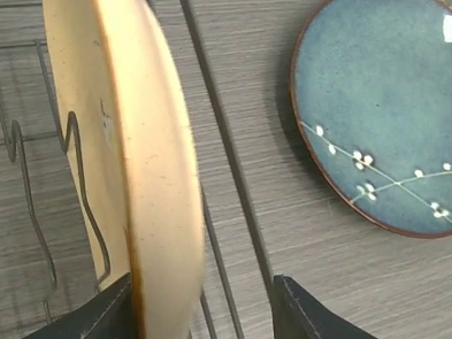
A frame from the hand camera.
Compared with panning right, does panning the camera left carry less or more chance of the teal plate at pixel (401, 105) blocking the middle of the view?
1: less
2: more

1: less

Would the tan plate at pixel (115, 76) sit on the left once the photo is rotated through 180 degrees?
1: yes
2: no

2: no

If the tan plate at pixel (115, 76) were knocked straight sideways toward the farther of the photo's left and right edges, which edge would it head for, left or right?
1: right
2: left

1: right

